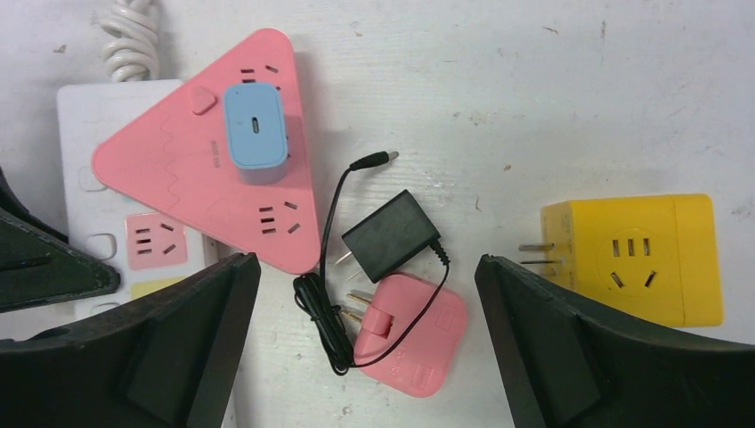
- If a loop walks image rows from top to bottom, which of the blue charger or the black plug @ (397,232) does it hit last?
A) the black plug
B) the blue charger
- A) the black plug
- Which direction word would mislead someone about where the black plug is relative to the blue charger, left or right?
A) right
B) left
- B) left
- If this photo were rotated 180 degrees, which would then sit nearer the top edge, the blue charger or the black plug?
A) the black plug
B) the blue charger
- A) the black plug
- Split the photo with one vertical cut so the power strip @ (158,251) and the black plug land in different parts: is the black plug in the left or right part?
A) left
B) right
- B) right
